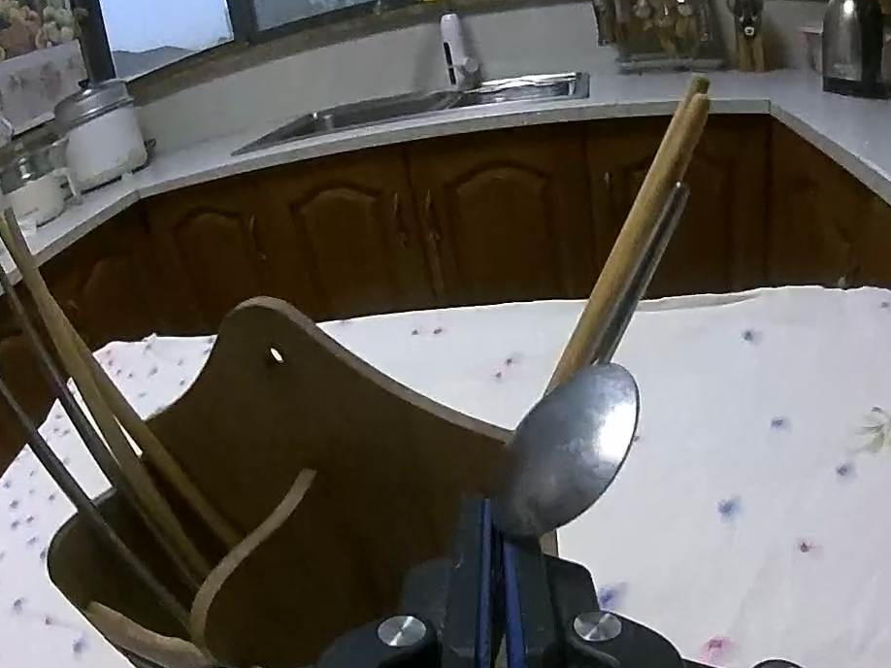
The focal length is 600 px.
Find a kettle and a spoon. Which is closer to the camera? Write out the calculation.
Kettle: at (854, 16), depth ≈ 80.8 cm
Spoon: at (569, 446), depth ≈ 9.9 cm
Depths: 9.9 < 80.8
Answer: spoon
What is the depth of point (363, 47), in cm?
144.2
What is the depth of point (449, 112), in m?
1.060
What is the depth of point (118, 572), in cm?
15.4
